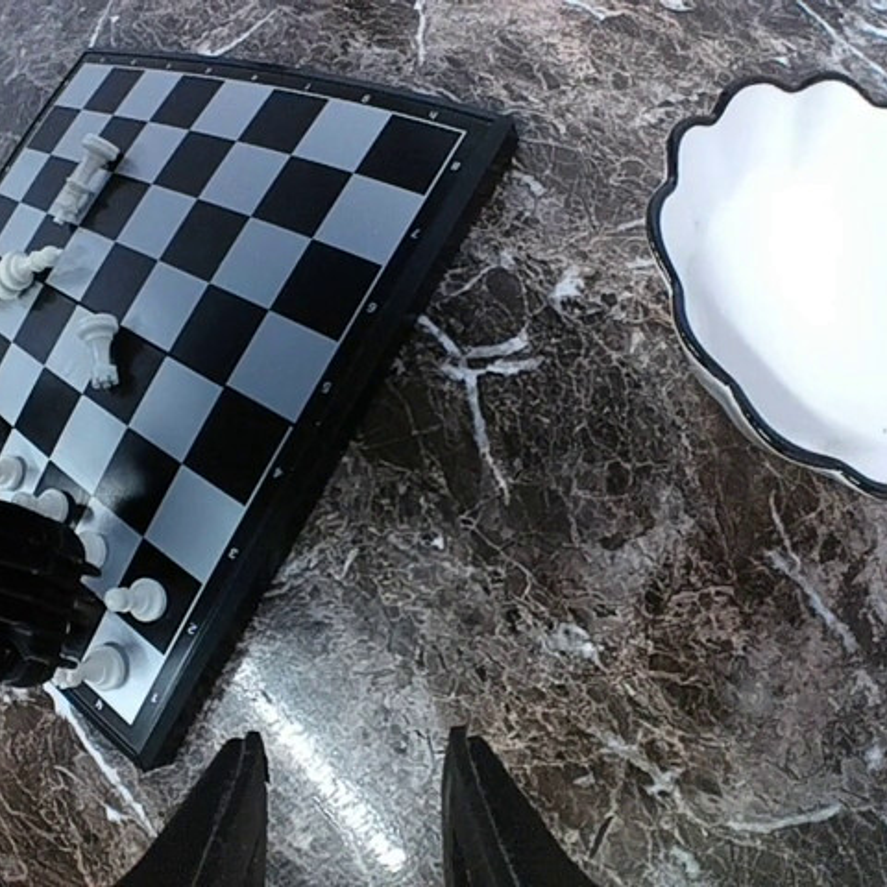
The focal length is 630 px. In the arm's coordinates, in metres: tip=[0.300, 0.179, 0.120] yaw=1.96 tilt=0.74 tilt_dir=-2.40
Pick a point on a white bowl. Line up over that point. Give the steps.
White bowl: at (806, 204)
Spot straight below the gripper: (458, 678)
Offset right in the picture: about 0.140 m
Offset up in the picture: about 0.152 m
Picture right, in the arm's axes = (cos(yaw), sin(yaw)) = (cos(1.96), sin(1.96)) = (-0.379, 0.925)
Picture up, in the arm's axes = (-sin(yaw), cos(yaw)) = (-0.925, -0.379)
Move = offset right * picture right + offset up * picture up = 0.140 * (-0.379, 0.925) + 0.152 * (-0.925, -0.379) = (-0.194, 0.072) m
New position = tip + move = (0.300, 0.179) + (-0.194, 0.072) = (0.106, 0.251) m
Length of the move = sqrt((-0.194)^2 + 0.072^2) = 0.207 m
Already lined up (within 0.02 m)? 0.207 >= 0.02, so no
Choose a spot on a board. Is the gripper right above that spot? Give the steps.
Board: at (281, 211)
Spot straight below the gripper: (458, 678)
Offset right in the picture: about -0.058 m
Offset up in the picture: about 0.172 m
Picture right, in the arm's axes = (cos(yaw), sin(yaw)) = (cos(1.96), sin(1.96)) = (-0.379, 0.925)
Picture up, in the arm's axes = (-sin(yaw), cos(yaw)) = (-0.925, -0.379)
Move = offset right * picture right + offset up * picture up = -0.058 * (-0.379, 0.925) + 0.172 * (-0.925, -0.379) = (-0.137, -0.119) m
New position = tip + move = (0.300, 0.179) + (-0.137, -0.119) = (0.163, 0.060) m
Length of the move = sqrt((-0.137)^2 + (-0.119)^2) = 0.181 m
Lined up (within 0.02 m)? 0.181 >= 0.02, so no
